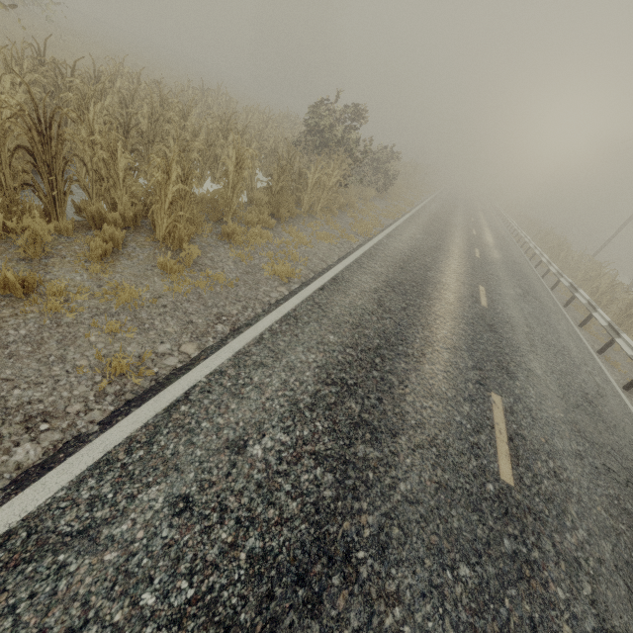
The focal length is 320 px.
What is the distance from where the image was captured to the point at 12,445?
2.46 m

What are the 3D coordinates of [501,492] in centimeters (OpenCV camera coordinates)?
(210, 198, 358)

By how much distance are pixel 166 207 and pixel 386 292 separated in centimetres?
459

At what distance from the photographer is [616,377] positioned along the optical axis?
8875mm

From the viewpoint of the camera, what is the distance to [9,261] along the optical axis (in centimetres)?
397

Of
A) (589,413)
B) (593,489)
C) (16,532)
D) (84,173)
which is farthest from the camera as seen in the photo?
(84,173)

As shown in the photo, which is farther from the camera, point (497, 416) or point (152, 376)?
point (497, 416)

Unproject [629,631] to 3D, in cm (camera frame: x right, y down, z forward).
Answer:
(282, 284, 285)

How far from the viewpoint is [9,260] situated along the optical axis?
3.98m

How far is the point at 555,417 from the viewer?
534 cm

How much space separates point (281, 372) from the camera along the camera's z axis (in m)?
3.90

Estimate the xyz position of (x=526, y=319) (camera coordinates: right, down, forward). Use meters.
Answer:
(6.04, 0.10, 9.10)

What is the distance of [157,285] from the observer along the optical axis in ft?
15.3

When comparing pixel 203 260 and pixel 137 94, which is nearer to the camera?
pixel 203 260

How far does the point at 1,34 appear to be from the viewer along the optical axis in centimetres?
1306

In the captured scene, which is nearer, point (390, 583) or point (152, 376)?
point (390, 583)

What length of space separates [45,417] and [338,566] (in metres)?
2.72

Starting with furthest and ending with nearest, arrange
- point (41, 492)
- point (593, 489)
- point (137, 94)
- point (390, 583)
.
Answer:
1. point (137, 94)
2. point (593, 489)
3. point (390, 583)
4. point (41, 492)

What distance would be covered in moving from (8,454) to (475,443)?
15.5 ft

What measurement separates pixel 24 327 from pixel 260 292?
122 inches

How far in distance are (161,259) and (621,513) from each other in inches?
286

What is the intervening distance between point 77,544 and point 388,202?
18.5 meters
